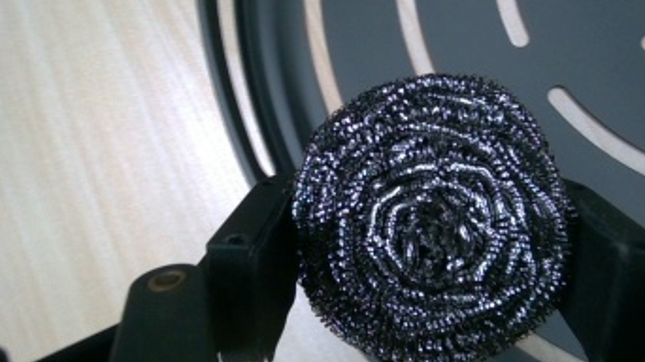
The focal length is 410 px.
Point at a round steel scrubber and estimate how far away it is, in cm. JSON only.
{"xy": [434, 212], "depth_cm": 6.5}
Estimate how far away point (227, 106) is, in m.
0.180
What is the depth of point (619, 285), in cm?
6.5
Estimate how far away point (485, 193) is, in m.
0.065
